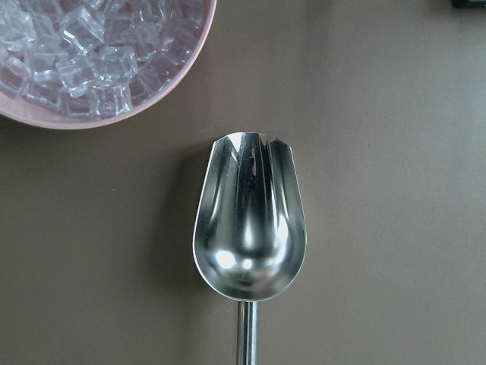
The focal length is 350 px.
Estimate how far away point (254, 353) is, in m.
0.302
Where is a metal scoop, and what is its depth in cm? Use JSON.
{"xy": [248, 241], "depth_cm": 31.8}
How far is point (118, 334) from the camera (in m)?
0.347
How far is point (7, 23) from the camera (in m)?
0.249
